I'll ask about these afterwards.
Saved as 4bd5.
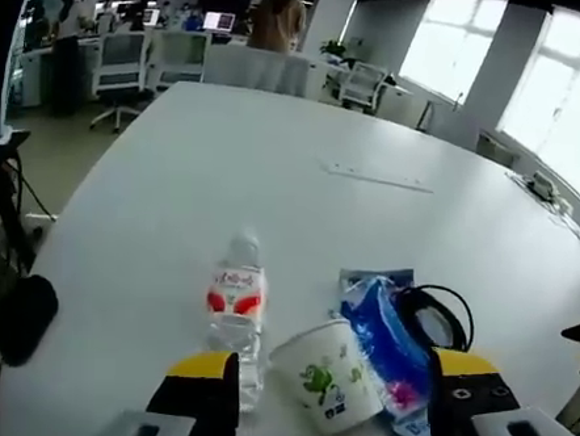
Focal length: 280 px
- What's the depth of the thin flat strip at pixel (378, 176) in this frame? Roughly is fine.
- 60 cm
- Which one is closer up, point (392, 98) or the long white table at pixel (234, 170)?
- the long white table at pixel (234, 170)
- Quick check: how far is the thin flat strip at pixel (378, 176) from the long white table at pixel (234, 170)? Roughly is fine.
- 32 cm
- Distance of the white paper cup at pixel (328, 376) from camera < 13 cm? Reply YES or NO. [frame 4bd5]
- NO
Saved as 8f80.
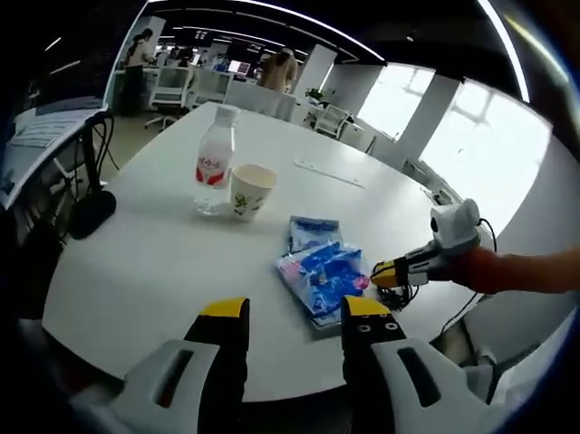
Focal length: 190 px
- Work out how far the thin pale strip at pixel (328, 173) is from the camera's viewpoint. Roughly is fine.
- 64 cm
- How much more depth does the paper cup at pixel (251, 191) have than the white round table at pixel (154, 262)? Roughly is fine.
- 8 cm
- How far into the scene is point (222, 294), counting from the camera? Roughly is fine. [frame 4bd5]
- 21 cm
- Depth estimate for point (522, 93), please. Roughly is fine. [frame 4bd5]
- 193 cm
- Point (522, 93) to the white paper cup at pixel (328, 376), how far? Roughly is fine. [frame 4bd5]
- 329 cm
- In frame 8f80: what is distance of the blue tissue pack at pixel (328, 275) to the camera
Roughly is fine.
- 27 cm
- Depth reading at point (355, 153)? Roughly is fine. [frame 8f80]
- 112 cm
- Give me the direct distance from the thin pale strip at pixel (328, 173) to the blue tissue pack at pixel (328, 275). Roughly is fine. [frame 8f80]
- 44 cm
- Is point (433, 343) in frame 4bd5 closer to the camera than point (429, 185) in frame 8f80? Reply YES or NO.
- YES
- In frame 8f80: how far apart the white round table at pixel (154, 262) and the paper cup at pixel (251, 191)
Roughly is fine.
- 17 cm
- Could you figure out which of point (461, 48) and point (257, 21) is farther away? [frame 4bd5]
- point (461, 48)
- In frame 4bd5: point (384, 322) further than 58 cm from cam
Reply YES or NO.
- NO
